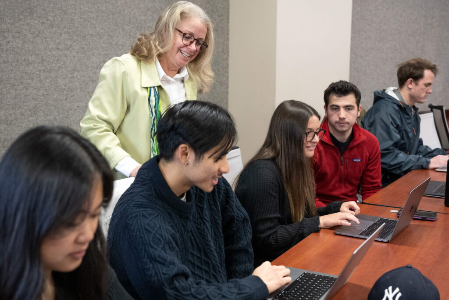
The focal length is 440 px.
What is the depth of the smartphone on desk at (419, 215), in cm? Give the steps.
Edge pixels: (396, 212), (436, 217)
Actual span ≈ 16.7 cm
Span in the image = sqrt((436 - 396)^2 + (217 - 212)^2) = 40 px
Distance from the camera = focal length * actual span / span in the image = 440 * 16.7 / 40 = 183.7 cm
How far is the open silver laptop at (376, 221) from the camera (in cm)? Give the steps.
Edge pixels: (334, 232), (429, 181)
Actual span ≈ 40.5 cm
Span in the image = sqrt((429 - 334)^2 + (232 - 181)^2) = 108 px
Distance from the camera = focal length * actual span / span in the image = 440 * 40.5 / 108 = 165.0 cm
